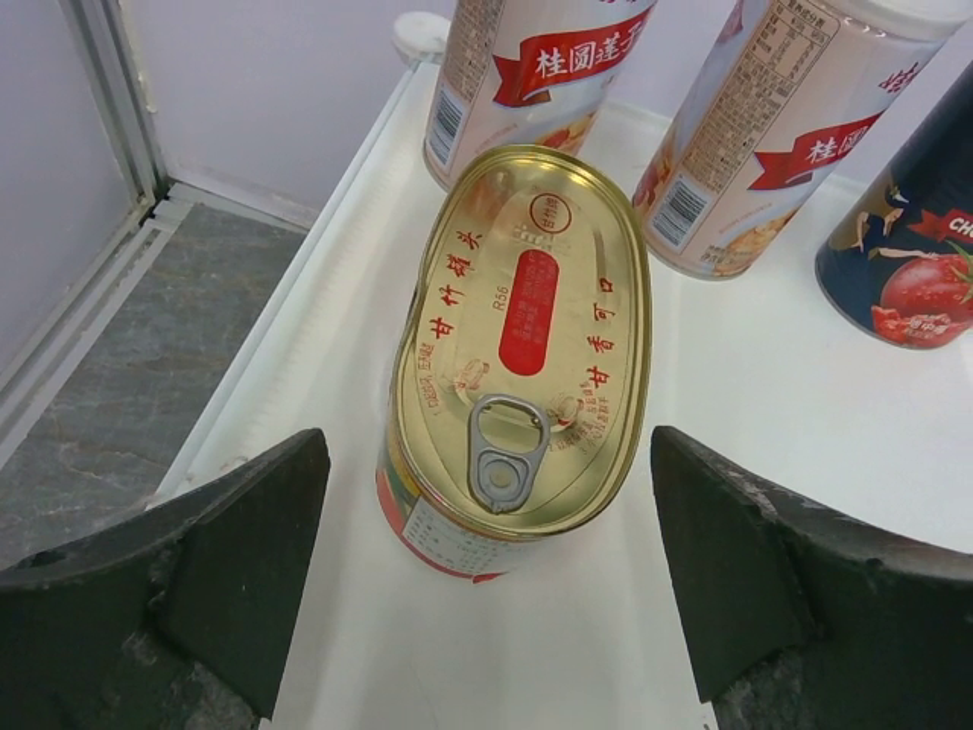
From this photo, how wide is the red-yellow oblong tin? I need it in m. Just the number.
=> 0.070
